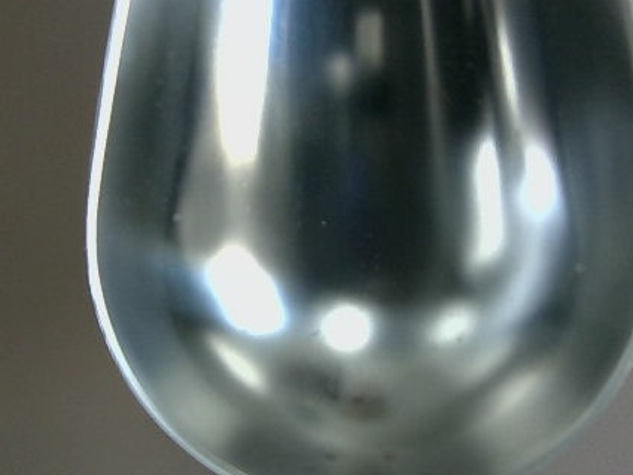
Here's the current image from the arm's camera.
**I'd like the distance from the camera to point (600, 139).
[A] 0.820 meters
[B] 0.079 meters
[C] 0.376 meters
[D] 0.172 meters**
[D]

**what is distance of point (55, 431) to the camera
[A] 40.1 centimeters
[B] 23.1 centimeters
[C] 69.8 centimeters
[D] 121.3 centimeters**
[B]

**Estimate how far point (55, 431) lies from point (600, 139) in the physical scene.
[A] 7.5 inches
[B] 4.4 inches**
[A]

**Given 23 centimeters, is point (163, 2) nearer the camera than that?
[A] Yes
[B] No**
[A]

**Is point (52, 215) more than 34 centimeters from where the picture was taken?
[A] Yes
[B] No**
[B]

